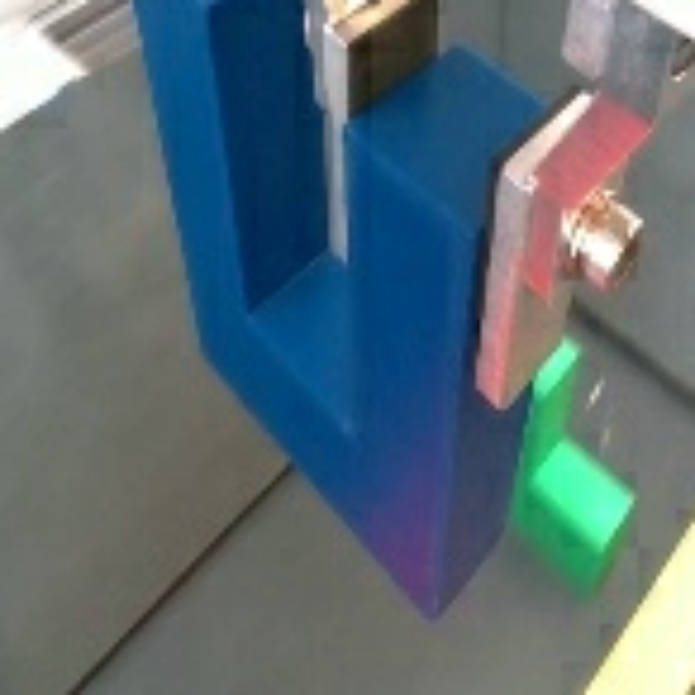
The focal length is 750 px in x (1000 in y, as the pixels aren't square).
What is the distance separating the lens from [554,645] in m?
0.409

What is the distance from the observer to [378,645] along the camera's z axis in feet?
1.365

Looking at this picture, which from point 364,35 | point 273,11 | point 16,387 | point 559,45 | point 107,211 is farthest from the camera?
point 559,45

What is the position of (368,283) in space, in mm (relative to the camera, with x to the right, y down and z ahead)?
(5, -10, 154)

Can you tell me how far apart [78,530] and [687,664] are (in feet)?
1.076

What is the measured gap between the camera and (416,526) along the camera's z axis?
0.182m

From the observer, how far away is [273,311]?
0.700 feet

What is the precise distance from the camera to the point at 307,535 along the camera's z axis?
458 millimetres

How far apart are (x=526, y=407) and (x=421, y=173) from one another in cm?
6.1

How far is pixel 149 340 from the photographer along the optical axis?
1.435ft

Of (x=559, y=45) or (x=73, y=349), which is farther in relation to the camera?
(x=559, y=45)

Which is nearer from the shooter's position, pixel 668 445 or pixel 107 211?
pixel 107 211

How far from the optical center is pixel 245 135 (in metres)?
0.186

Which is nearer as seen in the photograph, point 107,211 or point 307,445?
point 307,445

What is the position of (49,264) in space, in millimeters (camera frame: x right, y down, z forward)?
(-158, -32, 411)

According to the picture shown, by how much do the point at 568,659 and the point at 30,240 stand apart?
1.110 ft

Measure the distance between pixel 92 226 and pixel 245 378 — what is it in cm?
23.0

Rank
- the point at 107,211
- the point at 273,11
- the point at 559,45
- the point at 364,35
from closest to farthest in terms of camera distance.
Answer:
the point at 364,35
the point at 273,11
the point at 107,211
the point at 559,45

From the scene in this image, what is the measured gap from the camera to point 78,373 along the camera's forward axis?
0.416 m

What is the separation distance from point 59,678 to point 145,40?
11.99 inches

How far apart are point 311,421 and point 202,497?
26.4cm

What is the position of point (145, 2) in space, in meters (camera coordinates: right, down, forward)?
(-0.046, -0.059, 0.180)

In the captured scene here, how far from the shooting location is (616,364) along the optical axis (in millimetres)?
518
